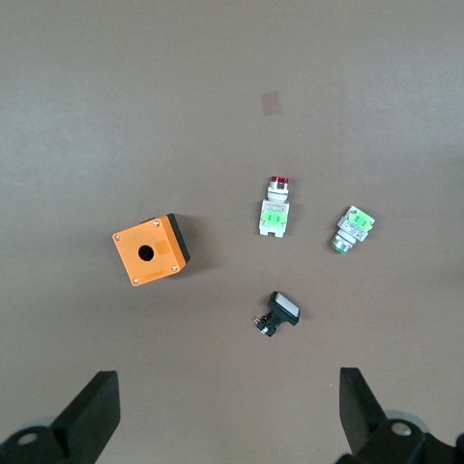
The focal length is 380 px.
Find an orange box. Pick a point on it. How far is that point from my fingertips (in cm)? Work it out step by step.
Where the fingertips would meet: pixel (231, 377), depth ≈ 16.4 cm
Orange box: pixel (152, 248), depth ≈ 50.9 cm
Forward = object depth - fingertip depth = 50.9 - 16.4 = 34.5 cm
Right of the fingertips ≈ -13.0 cm
Down from the fingertips ≈ -4.5 cm
Straight-line distance = √(forward² + right² + down²) = √(34.5² + (-13.0)² + (-4.5)²) = 37.1 cm
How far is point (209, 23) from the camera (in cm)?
49.7
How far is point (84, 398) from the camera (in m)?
0.13
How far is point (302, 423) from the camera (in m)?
0.60
